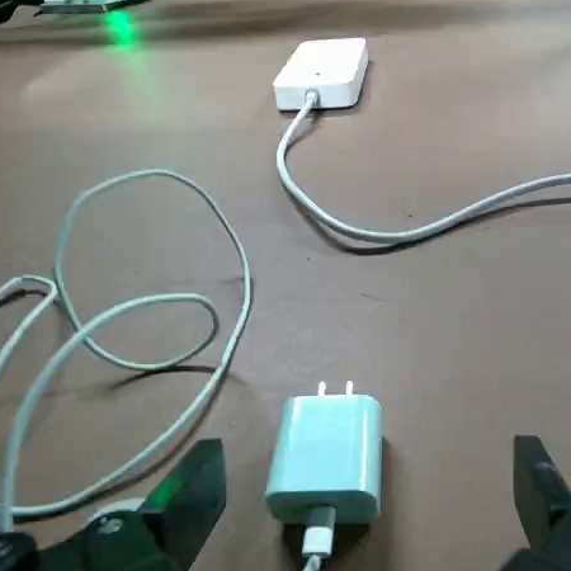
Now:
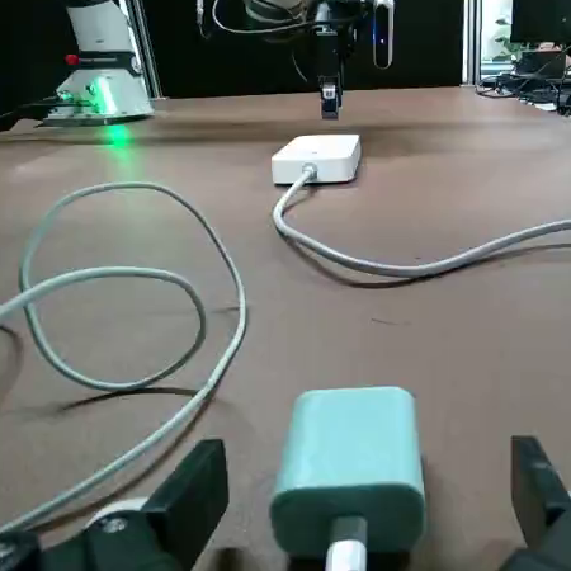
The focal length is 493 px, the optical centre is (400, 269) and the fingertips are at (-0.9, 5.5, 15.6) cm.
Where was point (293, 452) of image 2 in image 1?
[279, 457]
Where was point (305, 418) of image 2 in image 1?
[289, 426]
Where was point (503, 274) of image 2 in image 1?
[489, 236]
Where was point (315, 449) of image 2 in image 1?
[296, 457]
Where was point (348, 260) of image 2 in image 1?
[341, 227]
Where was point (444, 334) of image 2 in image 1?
[425, 312]
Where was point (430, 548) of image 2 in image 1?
[386, 524]
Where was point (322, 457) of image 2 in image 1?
[301, 464]
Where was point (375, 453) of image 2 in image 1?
[341, 463]
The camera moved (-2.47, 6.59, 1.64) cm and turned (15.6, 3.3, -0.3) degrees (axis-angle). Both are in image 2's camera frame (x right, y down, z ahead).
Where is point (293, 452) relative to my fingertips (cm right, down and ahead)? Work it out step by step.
Match in image 1: (279, 457)
Lens distortion: small
With the camera's turn undone = (279, 457) rotated by (-15.6, -3.3, 0.3) degrees = (224, 638)
Parallax in y = 638 − 452 = 186 px
Pixels from centre = 638 − 269 = 369 px
Depth = (focal length × move down − pixels from centre × move ahead) ÷ parallax = (493 × 6.59 − 369 × 1.64) ÷ 186 = (3248.87 − 605.16) ÷ 186 = 2643.71 ÷ 186 = 14.2 cm
Right of the camera = (x − centre x) × depth ÷ focal length = (293 − 400) × 14.2 ÷ 493 = -3.1 cm
Down from the camera = (y − centre y) × depth ÷ focal length = (452 − 269) × 14.2 ÷ 493 = 5.3 cm
Offset = (right, down, depth) − fingertips = (-3.1, 5.3, 14.2) − (-0.9, 5.5, 15.6) = (-2.2, -0.2, -1.4) cm
Between the fingers? maybe
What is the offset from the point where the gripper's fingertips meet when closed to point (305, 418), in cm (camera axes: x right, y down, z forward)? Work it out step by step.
Match in image 1: (289, 426)
Lens distortion: small
With the camera's turn undone = (289, 426) rotated by (-15.6, -3.3, 0.3) degrees = (239, 596)
Parallax in y = 596 − 418 = 178 px
Pixels from centre = 596 − 269 = 327 px
Depth = (focal length × move down − pixels from centre × move ahead) ÷ parallax = (493 × 6.59 − 327 × 1.64) ÷ 178 = (3248.87 − 536.28) ÷ 178 = 2712.59 ÷ 178 = 15.2 cm
Right of the camera = (x − centre x) × depth ÷ focal length = (305 − 400) × 15.2 ÷ 493 = -2.9 cm
Down from the camera = (y − centre y) × depth ÷ focal length = (418 − 269) × 15.2 ÷ 493 = 4.6 cm
Offset = (right, down, depth) − fingertips = (-2.9, 4.6, 15.2) − (-0.9, 5.5, 15.6) = (-2.0, -0.9, -0.4) cm
Between the fingers? maybe
